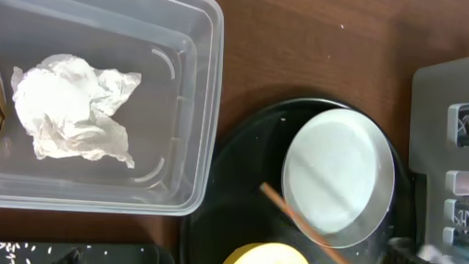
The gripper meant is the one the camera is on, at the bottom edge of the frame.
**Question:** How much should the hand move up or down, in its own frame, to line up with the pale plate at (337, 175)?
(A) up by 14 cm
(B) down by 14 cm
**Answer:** B

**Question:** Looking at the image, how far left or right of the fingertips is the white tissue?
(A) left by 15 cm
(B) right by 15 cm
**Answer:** A

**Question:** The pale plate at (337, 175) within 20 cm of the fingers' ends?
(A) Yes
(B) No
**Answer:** B

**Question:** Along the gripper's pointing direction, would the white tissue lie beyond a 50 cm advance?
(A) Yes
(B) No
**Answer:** B

